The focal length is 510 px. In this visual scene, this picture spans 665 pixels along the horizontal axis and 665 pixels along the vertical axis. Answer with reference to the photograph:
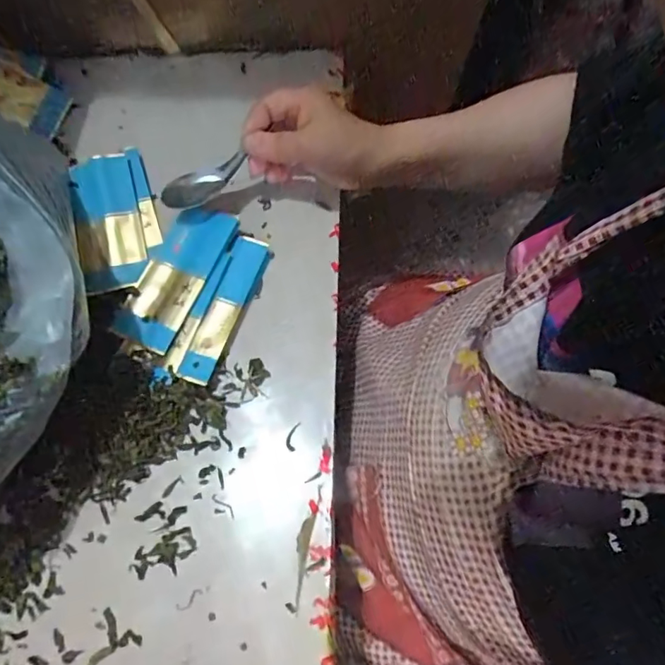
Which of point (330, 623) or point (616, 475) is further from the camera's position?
point (330, 623)

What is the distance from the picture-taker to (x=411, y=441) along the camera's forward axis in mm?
345

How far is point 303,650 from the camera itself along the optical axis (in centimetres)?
31.9

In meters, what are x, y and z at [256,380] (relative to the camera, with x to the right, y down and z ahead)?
(-0.059, 0.037, 0.390)

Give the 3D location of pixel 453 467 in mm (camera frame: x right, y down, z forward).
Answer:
(74, 83, 308)

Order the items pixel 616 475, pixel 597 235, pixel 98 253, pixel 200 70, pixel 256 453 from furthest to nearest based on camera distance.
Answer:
pixel 200 70
pixel 98 253
pixel 256 453
pixel 597 235
pixel 616 475

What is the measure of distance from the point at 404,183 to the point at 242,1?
20.0cm

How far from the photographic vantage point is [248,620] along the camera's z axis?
32.8cm

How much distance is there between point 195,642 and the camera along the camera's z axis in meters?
0.325

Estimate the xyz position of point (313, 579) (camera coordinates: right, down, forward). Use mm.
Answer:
(-12, 164, 335)

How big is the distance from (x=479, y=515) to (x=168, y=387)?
0.238 m

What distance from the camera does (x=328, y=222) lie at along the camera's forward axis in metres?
0.447

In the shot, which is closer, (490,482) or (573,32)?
(490,482)

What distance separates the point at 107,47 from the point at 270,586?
0.533 m

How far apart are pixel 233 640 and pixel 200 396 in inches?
6.48

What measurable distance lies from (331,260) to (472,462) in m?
0.209

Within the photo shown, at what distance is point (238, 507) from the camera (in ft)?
1.164

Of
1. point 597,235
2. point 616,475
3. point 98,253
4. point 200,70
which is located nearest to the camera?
point 616,475

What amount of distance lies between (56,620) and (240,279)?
10.56 inches

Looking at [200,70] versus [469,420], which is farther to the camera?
[200,70]

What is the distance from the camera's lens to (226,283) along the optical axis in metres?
0.408

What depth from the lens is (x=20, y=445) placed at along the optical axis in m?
0.300

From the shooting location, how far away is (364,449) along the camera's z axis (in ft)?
1.331
